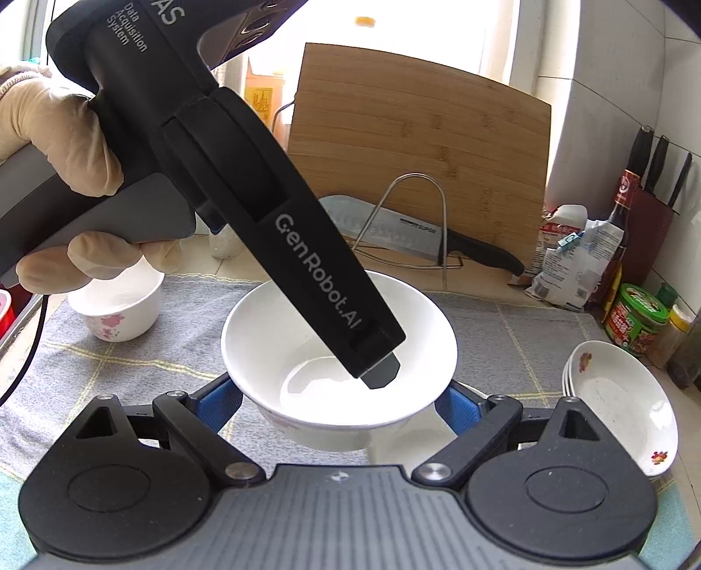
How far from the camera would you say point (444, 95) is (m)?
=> 0.345
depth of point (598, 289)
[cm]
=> 41.1
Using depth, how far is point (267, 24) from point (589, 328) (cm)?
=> 52.7
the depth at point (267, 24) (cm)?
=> 10.1
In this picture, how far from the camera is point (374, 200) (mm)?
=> 385
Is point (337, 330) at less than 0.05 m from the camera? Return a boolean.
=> False
